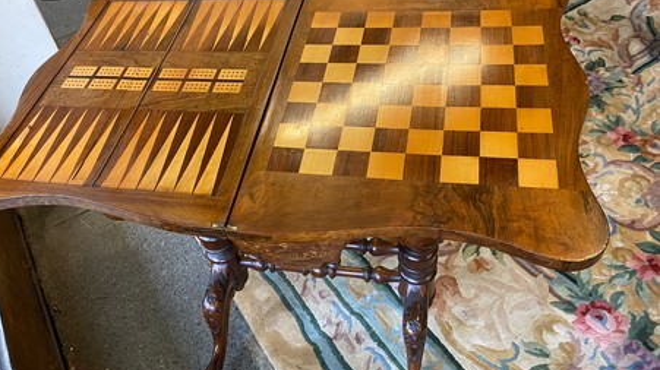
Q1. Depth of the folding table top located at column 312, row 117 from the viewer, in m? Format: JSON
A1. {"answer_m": 1.350}

